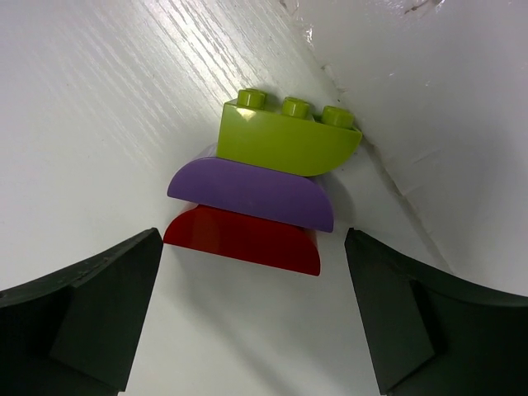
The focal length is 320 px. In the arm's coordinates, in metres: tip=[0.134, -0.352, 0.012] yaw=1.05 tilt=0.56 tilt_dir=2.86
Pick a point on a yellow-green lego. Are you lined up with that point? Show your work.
Yellow-green lego: pixel (283, 139)
Spot straight below the gripper: (252, 238)
Error right in the picture ≈ 0.016 m
Error up in the picture ≈ 0.049 m
Picture right, in the arm's axes = (cos(yaw), sin(yaw)) = (cos(1.05), sin(1.05)) = (0.498, 0.867)
Picture up, in the arm's axes = (-sin(yaw), cos(yaw)) = (-0.867, 0.498)
Move = error right * picture right + error up * picture up = 0.016 * (0.498, 0.867) + 0.049 * (-0.867, 0.498) = (-0.035, 0.038) m
Goal = tip + move = (0.134, -0.352) + (-0.035, 0.038) = (0.099, -0.314) m
Length of the move = sqrt((-0.035)^2 + 0.038^2) = 0.052 m
Lined up (within 0.02 m)? 0.052 >= 0.02, so no
